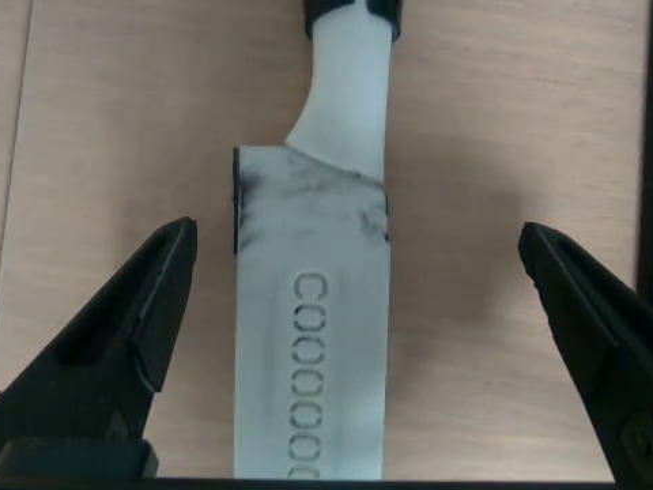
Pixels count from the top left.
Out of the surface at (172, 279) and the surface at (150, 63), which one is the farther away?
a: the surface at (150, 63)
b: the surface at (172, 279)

a

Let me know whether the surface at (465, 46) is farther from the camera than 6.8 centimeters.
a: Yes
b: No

a

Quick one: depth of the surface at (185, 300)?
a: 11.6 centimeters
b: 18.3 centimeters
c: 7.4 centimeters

a

